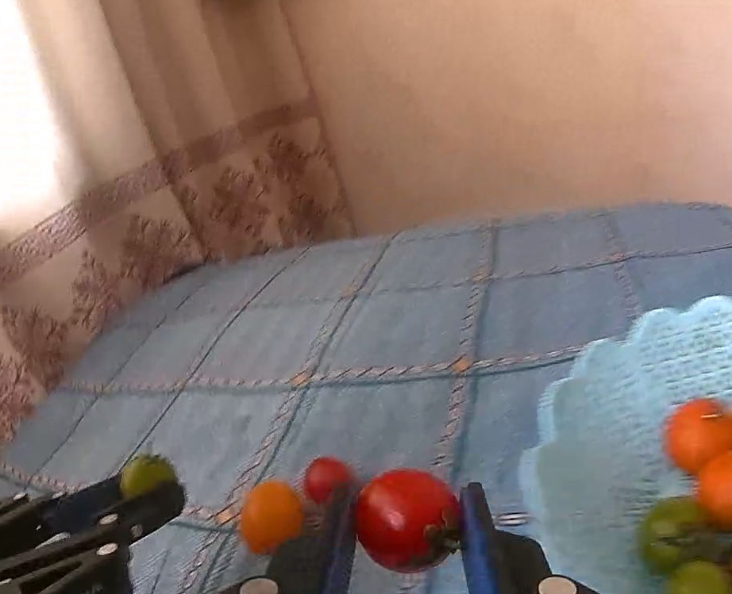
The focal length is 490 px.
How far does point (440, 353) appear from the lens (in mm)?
347

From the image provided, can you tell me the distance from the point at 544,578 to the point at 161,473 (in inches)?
7.51

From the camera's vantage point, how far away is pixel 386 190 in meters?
1.247

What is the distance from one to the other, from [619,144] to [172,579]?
1.153 metres

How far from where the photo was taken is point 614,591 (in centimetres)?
13.4

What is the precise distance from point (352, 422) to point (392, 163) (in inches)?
39.07

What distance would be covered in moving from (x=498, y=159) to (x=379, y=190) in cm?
31.8

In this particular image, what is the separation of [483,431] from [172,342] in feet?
1.182

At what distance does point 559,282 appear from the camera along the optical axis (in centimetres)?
38.4

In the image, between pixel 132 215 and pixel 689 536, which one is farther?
pixel 132 215

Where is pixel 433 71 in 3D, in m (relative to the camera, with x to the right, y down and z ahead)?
(0.146, -0.539, 1.062)

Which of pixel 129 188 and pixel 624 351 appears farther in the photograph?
pixel 129 188

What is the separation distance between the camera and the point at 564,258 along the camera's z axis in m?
0.420

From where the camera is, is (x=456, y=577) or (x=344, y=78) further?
(x=344, y=78)

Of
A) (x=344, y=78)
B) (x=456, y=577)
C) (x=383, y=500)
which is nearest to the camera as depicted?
(x=383, y=500)

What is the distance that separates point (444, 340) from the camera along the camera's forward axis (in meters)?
0.360

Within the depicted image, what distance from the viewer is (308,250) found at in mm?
646

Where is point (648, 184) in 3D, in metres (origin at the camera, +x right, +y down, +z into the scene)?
(0.656, -0.294, 1.002)

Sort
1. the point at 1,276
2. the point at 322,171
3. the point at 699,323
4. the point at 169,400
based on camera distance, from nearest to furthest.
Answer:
the point at 699,323 → the point at 169,400 → the point at 1,276 → the point at 322,171

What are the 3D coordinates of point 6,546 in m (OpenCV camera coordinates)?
(-0.167, 0.102, 0.155)

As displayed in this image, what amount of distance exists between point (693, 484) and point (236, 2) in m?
1.211

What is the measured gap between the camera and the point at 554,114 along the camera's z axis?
1012 millimetres

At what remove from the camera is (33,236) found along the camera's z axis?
546 millimetres
